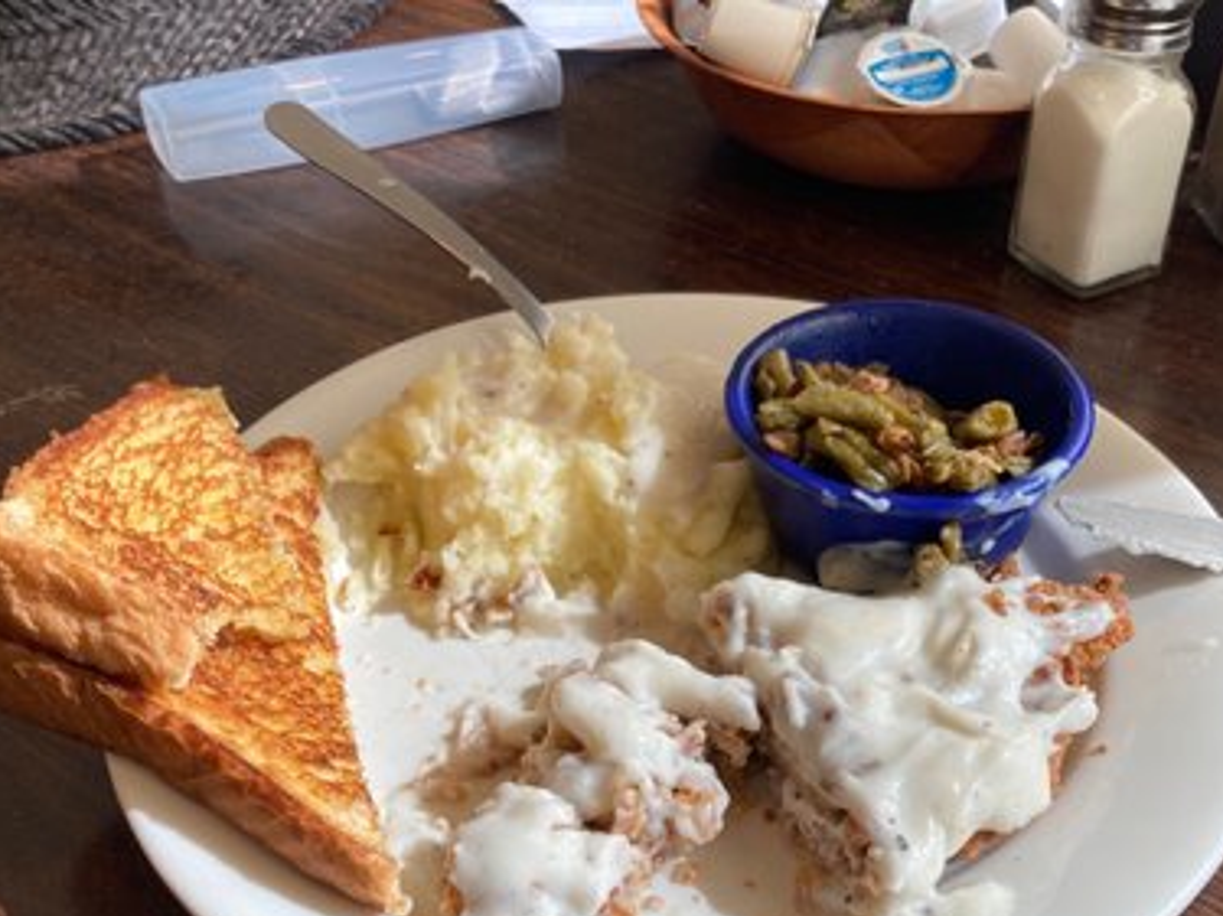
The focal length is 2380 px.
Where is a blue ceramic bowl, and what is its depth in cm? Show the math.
Pixel: (947, 376)
Edge pixels: (748, 454), (1090, 396)
Size in the image = √((1090 − 748)² + (454 − 396)²) = 347 px
Real size ≈ 8.8 cm
Depth = focal length × real size ÷ size in the image = 2380 × 8.8 ÷ 347 = 60.4 cm
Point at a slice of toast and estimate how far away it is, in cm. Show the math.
Pixel: (194, 604)
Edge pixels: (44, 454), (396, 911)
Size in the image = √((396 − 44)² + (911 − 454)²) = 577 px
Real size ≈ 12.8 cm
Depth = focal length × real size ÷ size in the image = 2380 × 12.8 ÷ 577 = 52.8 cm
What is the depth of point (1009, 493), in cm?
56.4
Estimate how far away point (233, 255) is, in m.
0.73
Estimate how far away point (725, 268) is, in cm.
72.8
